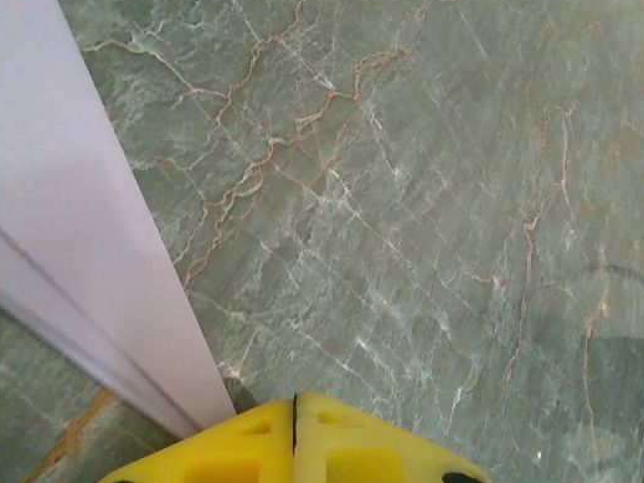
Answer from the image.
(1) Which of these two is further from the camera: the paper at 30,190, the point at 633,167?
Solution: Seen from the camera, of the paper at 30,190 and the point at 633,167 the further one is the point at 633,167.
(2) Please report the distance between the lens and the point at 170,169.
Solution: The camera depth at the point at 170,169 is 3 inches.
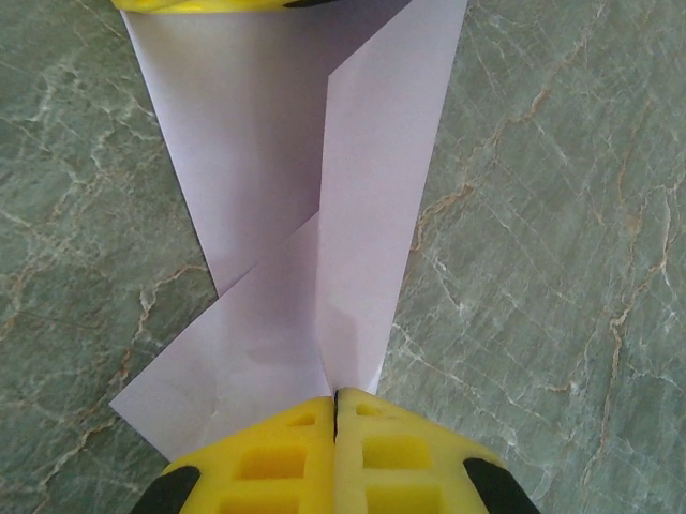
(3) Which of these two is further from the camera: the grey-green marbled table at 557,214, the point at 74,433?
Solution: Seen from the camera, of the grey-green marbled table at 557,214 and the point at 74,433 the further one is the grey-green marbled table at 557,214.
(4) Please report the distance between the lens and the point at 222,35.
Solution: The camera depth at the point at 222,35 is 4 inches.
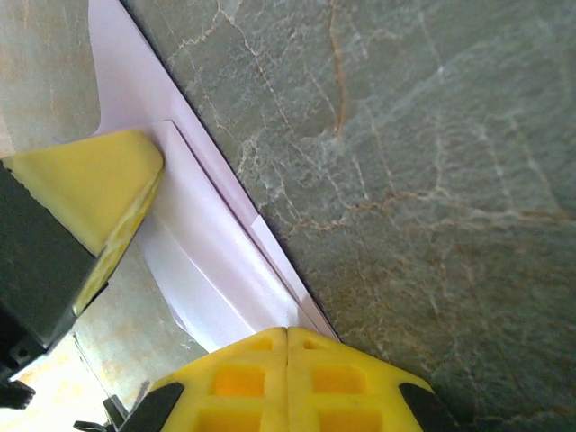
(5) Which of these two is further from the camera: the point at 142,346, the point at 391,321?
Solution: Seen from the camera, of the point at 142,346 and the point at 391,321 the further one is the point at 142,346.
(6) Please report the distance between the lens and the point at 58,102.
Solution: The camera depth at the point at 58,102 is 9 inches.
